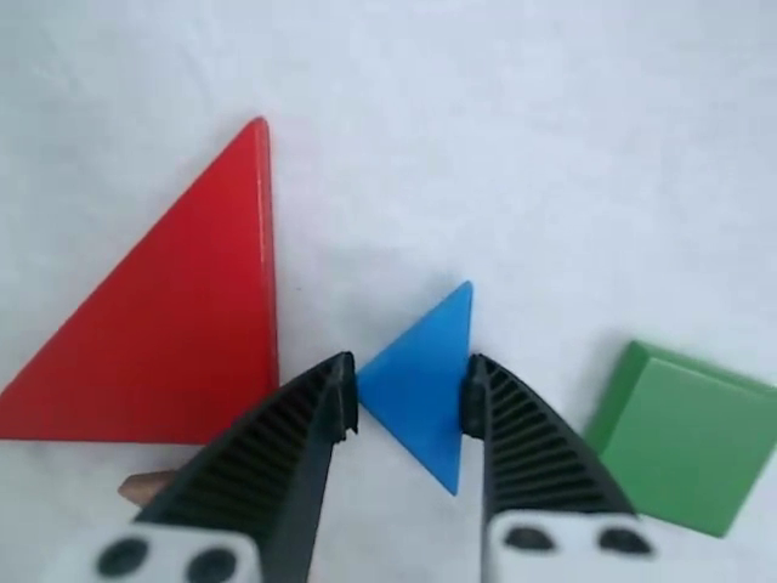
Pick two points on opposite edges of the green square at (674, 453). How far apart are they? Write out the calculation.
True size: about 3.7 cm
Edge pixels: (653, 517), (706, 363)
Apparent size = sqrt((706 - 653)^2 + (517 - 363)^2) = 163 px
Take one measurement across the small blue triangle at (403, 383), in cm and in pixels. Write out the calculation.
True size: about 2.1 cm
Edge pixels: (358, 380), (459, 388)
Apparent size = sqrt((459 - 358)^2 + (388 - 380)^2) = 101 px
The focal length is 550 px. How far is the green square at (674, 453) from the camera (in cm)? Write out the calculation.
Distance from the camera = focal length * true size / apparent size = 550 * 3.7 / 163 = 12.5 cm
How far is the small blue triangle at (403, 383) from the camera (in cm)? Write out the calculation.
Distance from the camera = focal length * true size / apparent size = 550 * 2.1 / 101 = 11.4 cm
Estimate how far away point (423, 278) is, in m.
0.12
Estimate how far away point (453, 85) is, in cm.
11.0
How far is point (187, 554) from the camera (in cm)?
7.2
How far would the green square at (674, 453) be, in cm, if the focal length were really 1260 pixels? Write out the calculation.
Distance from the camera = focal length * true size / apparent size = 1260 * 3.7 / 163 = 28.6 cm
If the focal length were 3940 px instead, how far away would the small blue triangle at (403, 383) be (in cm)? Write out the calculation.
Distance from the camera = focal length * true size / apparent size = 3940 * 2.1 / 101 = 81.9 cm
